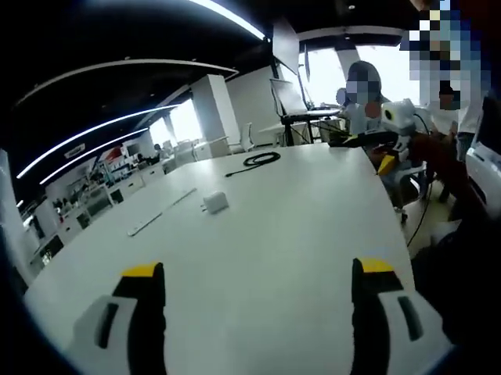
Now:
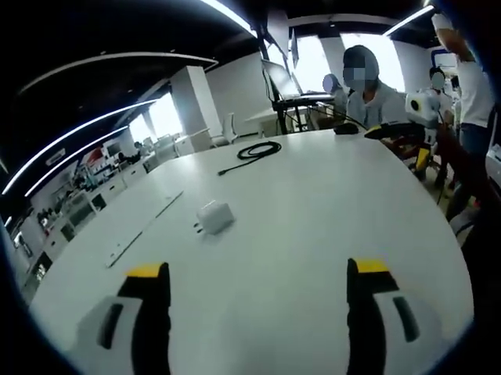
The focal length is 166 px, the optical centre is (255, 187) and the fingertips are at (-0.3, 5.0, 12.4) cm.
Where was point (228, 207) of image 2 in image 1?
[226, 196]
